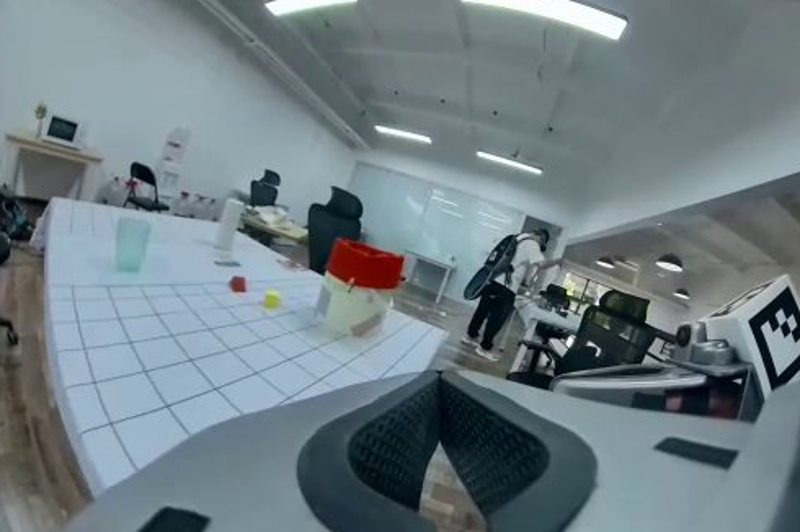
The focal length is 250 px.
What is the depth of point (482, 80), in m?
3.564
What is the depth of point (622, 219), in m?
3.048
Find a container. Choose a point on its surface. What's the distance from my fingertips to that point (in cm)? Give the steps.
Where the fingertips would meet: at (455, 363), depth ≈ 11.0 cm
Container: at (361, 278), depth ≈ 52.5 cm
Ahead = object depth - fingertip depth = 52.5 - 11.0 = 41.5 cm
Right of the fingertips ≈ -17.6 cm
Down from the fingertips ≈ 0.7 cm
Total distance = √(ahead² + right² + down²) = √(41.5² + (-17.6)² + 0.7²) = 45.1 cm
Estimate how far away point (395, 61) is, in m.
3.655
